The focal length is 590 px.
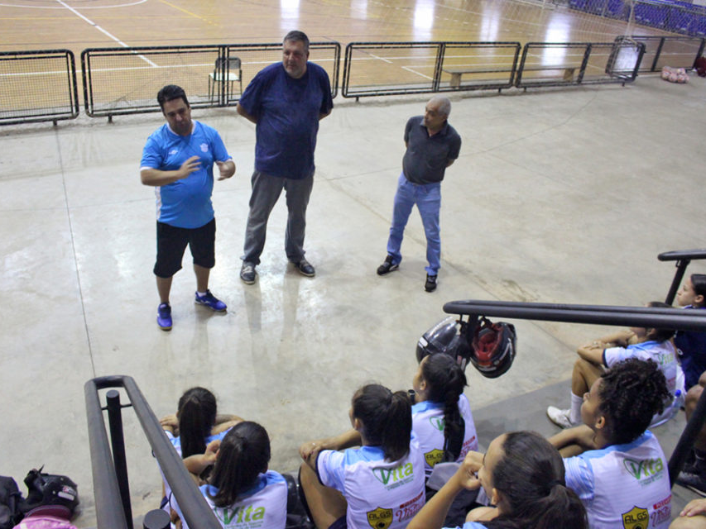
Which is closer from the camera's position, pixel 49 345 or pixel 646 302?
pixel 49 345

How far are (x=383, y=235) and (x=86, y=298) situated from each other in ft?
10.0

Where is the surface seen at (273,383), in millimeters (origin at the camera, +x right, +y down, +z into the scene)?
(-575, 860, 4256)

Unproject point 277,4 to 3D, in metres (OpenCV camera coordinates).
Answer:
(-3.09, -10.67, 24.11)

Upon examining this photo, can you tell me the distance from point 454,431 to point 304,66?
3208 millimetres

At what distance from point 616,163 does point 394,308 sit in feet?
19.4

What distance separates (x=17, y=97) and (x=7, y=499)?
368 inches

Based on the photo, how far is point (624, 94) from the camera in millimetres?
13952

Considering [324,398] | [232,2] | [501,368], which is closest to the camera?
[501,368]

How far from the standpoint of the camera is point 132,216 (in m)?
6.15

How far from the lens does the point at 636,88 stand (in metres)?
14.7

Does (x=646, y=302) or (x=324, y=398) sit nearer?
(x=324, y=398)

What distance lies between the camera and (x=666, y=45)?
916 inches

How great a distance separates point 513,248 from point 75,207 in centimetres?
473

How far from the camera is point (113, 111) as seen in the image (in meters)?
8.92

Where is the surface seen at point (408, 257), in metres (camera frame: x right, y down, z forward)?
(0.58, -0.07, 6.13)

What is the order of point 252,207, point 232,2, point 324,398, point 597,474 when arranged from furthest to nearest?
point 232,2 > point 252,207 > point 324,398 > point 597,474

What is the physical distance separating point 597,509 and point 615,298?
368cm

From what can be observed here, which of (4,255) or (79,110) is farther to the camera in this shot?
(79,110)

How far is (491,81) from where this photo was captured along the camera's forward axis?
45.2 ft

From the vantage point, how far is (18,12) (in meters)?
17.7

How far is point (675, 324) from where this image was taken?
2.17 m

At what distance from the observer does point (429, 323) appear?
510 centimetres
